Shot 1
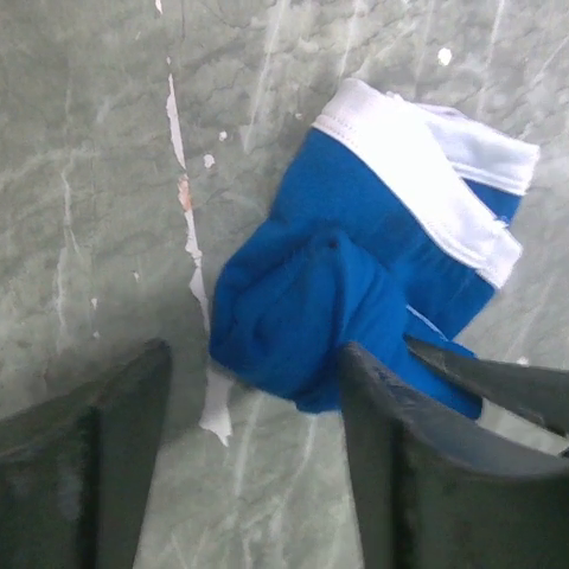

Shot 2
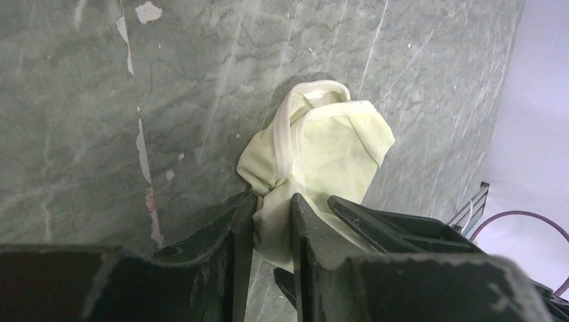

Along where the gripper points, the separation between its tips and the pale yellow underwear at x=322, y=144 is 1.4 inches.
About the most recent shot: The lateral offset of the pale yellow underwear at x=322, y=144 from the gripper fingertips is 1.1 inches to the right.
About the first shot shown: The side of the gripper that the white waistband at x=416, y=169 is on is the right.
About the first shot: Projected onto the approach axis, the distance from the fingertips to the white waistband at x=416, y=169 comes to 1.9 inches.
